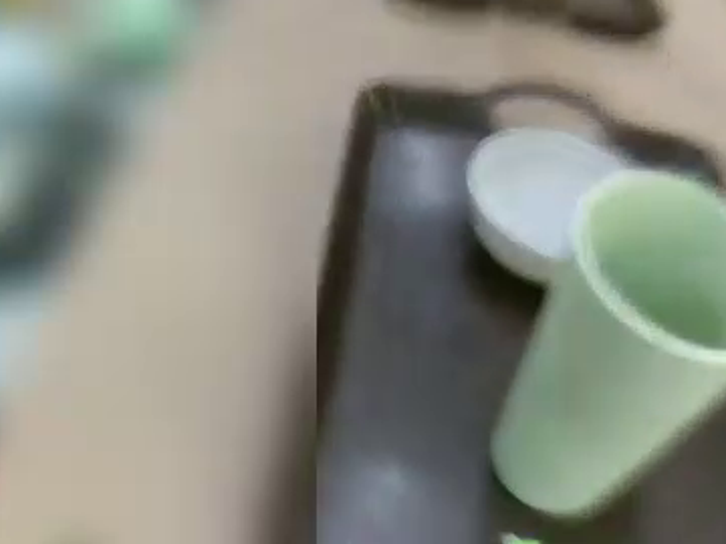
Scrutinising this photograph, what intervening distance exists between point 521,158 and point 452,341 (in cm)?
12.7

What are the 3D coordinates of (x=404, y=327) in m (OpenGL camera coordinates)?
(0.024, -0.031, -0.416)

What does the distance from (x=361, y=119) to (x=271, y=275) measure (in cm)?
14.1

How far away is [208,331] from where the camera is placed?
0.407 metres

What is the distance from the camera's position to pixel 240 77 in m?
0.573

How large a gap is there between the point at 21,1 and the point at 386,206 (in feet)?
2.317

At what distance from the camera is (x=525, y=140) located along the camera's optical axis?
1.508 ft

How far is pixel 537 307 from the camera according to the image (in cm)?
43.6

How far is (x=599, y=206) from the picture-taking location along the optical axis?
0.267 m

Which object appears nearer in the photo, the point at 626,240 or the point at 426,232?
the point at 626,240

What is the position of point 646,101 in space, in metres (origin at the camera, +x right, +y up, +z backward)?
(0.256, 0.155, -0.615)

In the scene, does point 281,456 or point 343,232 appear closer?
point 281,456

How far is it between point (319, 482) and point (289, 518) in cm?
2.4

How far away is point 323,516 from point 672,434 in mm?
167

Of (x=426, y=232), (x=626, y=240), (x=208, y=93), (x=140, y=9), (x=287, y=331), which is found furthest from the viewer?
(x=140, y=9)

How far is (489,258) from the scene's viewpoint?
1.502 ft

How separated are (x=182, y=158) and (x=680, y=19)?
57.9 centimetres

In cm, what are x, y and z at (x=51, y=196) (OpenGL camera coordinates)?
(-29.4, 7.6, -65.1)

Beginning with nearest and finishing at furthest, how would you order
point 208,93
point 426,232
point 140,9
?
point 426,232
point 208,93
point 140,9

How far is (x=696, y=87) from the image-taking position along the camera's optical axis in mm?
645

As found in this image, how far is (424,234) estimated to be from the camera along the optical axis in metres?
0.466

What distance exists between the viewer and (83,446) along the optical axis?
0.350 metres

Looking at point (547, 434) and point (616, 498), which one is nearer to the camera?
point (547, 434)
